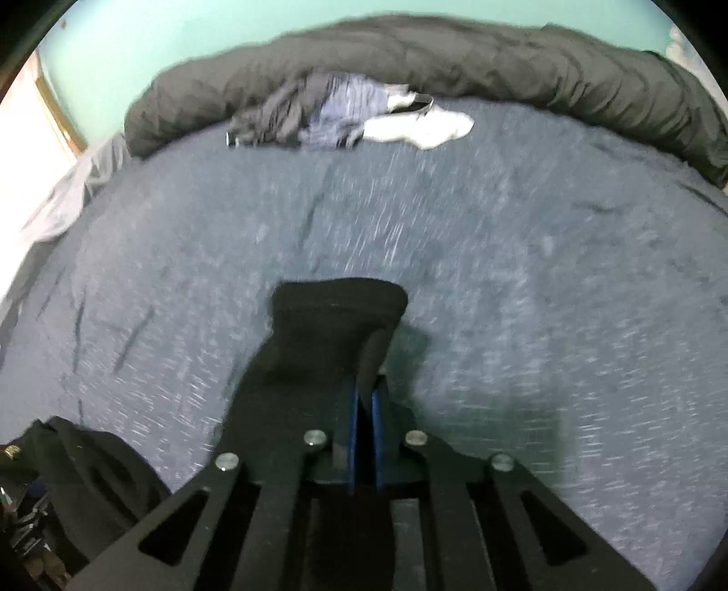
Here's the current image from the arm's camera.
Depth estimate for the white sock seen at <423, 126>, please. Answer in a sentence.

The z-distance from the camera to the white sock seen at <423, 126> is 32.5cm.

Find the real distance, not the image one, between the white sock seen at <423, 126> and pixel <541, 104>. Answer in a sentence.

The white sock seen at <423, 126> and pixel <541, 104> sit about 28.8cm from each other.

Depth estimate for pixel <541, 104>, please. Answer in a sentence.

The depth of pixel <541, 104> is 33.9cm.

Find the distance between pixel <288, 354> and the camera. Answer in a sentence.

From the look of it, pixel <288, 354> is 15.3cm from the camera.

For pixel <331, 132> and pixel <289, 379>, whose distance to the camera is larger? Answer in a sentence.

Of the two, pixel <331, 132> and pixel <289, 379>, the farther is pixel <331, 132>.

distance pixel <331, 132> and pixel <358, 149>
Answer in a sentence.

Going straight from pixel <331, 132> to pixel <358, 149> covers 6.2cm.

